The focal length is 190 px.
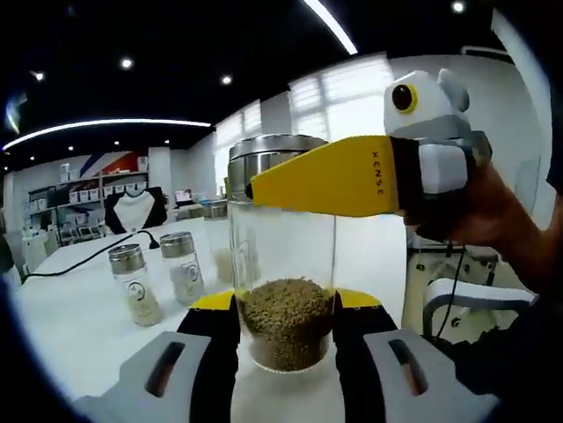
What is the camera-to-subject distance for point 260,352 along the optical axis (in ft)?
0.27

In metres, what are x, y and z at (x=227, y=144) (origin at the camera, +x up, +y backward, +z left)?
(1.449, -3.755, 1.321)

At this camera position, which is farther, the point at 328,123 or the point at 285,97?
the point at 285,97

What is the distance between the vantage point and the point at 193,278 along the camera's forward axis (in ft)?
0.62

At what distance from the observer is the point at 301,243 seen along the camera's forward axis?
74mm

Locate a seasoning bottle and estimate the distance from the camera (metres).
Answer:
[283,291], 0.076 metres

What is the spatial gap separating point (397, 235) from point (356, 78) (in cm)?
251.3

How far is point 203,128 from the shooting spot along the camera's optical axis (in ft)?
13.64

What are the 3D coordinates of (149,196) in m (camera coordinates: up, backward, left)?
(0.084, -0.958, 0.899)

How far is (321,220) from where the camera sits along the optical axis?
2.96 inches

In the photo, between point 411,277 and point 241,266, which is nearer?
point 241,266

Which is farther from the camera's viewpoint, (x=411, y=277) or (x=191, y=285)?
(x=411, y=277)

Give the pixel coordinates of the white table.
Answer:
(79,317)

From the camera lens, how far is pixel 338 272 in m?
0.26

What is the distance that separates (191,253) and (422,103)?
10.54 inches

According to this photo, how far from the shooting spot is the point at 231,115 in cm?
357.5

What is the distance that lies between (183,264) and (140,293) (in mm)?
65

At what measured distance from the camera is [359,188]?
51 mm

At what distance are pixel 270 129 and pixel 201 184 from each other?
2.71 metres
